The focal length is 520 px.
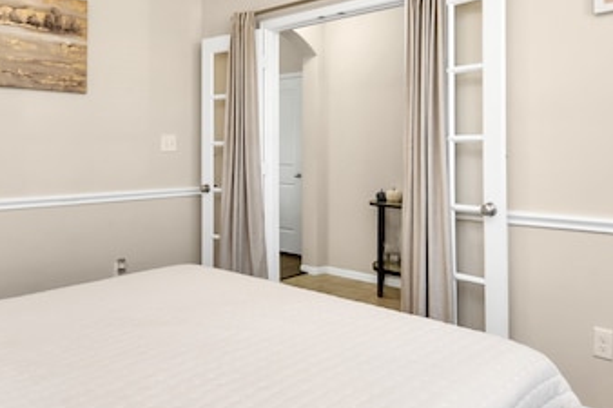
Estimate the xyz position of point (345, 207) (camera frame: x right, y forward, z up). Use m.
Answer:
(0.38, 4.92, -0.02)

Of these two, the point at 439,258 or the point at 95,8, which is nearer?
the point at 439,258

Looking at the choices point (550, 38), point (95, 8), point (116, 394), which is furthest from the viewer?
point (95, 8)

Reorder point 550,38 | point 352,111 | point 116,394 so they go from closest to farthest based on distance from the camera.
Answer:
point 116,394, point 550,38, point 352,111

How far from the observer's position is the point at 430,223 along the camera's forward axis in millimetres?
2566

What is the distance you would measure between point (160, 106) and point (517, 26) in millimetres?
2513

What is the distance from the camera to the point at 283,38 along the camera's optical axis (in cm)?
502

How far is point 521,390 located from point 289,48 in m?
4.62

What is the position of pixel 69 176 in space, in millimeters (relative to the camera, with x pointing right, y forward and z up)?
(-1474, 3384, 188)

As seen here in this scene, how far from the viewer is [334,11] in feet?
10.1

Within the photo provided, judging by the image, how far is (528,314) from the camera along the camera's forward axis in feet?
8.03

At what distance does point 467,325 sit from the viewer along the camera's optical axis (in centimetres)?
265

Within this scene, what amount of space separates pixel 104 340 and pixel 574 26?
223cm

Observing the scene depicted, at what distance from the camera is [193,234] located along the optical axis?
407cm

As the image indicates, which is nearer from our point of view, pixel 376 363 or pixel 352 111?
pixel 376 363

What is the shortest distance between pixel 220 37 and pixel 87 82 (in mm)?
951

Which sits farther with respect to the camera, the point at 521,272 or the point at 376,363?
the point at 521,272

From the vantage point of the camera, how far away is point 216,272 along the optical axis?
8.17ft

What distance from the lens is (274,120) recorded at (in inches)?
142

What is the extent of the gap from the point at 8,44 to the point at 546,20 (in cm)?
293

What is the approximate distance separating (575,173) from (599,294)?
0.54 m

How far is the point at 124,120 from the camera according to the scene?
3.61 meters

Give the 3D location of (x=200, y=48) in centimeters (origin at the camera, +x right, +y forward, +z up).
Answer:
(-80, 397, 121)
